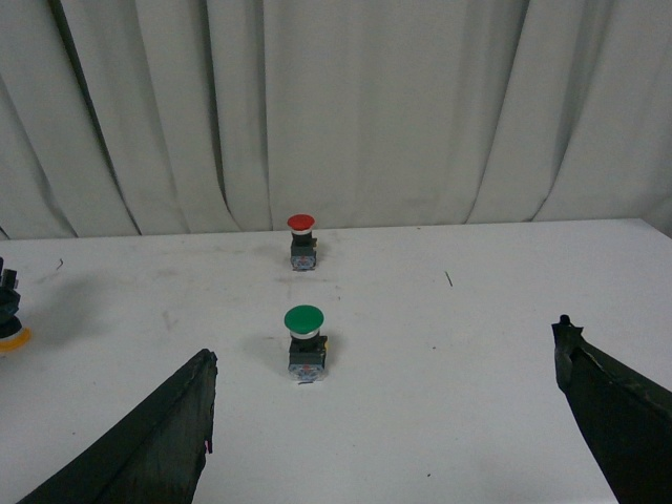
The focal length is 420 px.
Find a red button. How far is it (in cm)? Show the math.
Position in the image: (301, 221)
Edge pixels: (287, 222), (314, 222)
Size in pixels = 314 - 287 = 27 px
True size ~ 3.8 cm
Distance = focal length * true size / size in pixels = 420 * 3.8 / 27 = 59.1 cm
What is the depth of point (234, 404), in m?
0.413
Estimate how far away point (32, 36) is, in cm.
52.7
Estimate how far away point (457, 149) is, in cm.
64.4
